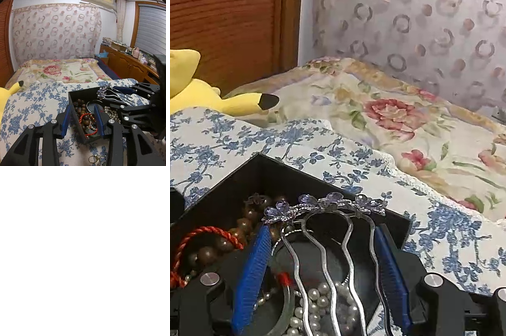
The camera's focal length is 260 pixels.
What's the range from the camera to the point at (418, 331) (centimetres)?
around 6.4 centimetres

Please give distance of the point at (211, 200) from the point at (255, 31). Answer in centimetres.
around 108.9 centimetres

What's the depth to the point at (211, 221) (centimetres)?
around 16.5 centimetres

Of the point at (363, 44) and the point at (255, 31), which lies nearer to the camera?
the point at (255, 31)

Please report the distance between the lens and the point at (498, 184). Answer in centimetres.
around 73.5 centimetres

